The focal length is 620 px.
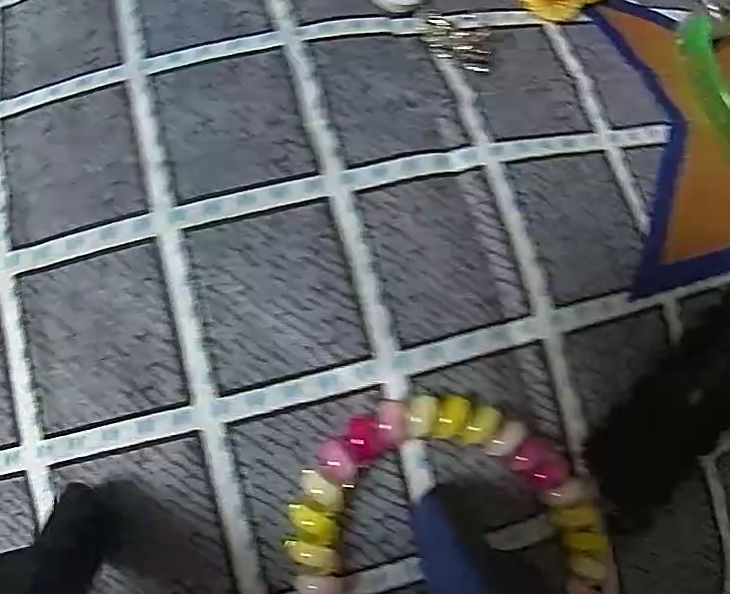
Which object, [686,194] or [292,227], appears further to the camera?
[686,194]

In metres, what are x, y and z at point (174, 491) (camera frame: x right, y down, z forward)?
(-0.033, 0.035, 0.102)

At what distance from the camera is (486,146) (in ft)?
0.428

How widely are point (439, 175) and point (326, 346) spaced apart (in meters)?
0.043

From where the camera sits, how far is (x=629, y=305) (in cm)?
12.7

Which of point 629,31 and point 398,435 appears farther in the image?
point 629,31

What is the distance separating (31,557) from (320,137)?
9.5 centimetres

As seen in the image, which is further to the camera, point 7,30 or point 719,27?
point 719,27

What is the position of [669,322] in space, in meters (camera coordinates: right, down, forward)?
(0.070, 0.005, 0.128)

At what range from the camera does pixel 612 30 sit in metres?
0.149

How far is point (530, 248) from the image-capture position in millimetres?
126

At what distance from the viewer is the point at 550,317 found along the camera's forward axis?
0.123m

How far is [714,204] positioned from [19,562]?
0.551 feet

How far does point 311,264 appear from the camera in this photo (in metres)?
0.117

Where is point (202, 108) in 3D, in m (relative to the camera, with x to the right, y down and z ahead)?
(-0.033, -0.040, 0.122)

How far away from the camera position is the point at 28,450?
3.90 inches

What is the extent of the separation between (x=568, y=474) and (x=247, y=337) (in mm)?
69

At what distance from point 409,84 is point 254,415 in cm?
7.8

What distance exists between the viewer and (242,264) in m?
0.115

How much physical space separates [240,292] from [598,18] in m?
0.122

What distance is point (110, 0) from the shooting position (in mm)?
125
